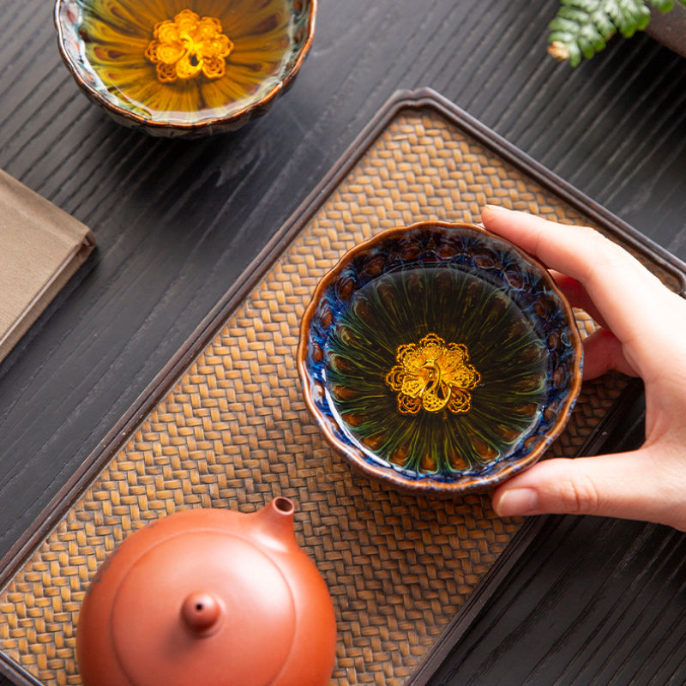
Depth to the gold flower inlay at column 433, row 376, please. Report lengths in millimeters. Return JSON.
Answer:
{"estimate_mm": 369}
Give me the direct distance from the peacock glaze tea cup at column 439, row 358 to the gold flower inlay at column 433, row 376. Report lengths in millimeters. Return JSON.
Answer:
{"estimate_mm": 7}
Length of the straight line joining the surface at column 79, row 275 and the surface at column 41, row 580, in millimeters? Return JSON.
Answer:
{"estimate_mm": 106}
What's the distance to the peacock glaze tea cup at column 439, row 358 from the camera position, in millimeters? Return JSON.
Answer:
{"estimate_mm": 372}
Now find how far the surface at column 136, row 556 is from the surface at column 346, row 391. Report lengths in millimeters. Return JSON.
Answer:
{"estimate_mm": 84}
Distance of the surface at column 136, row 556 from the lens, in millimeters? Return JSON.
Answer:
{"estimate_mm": 325}
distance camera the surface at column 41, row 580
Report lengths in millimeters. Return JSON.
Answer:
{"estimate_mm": 365}
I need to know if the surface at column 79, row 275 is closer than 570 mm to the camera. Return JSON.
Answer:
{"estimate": true}
